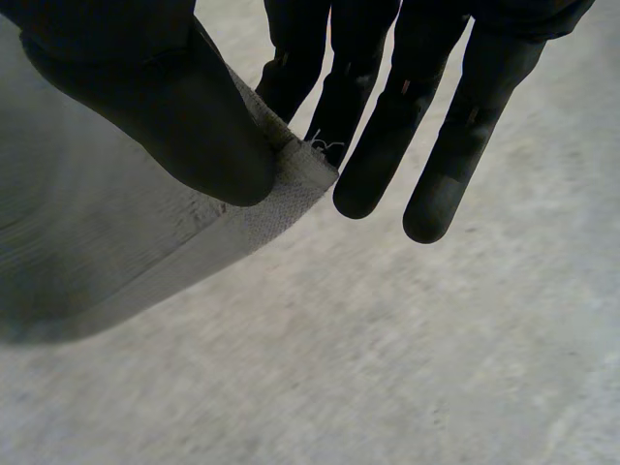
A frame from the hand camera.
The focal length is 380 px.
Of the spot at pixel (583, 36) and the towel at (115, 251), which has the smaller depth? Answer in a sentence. The towel at (115, 251) is nearer the lens.
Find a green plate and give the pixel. The camera can't see the green plate from here.
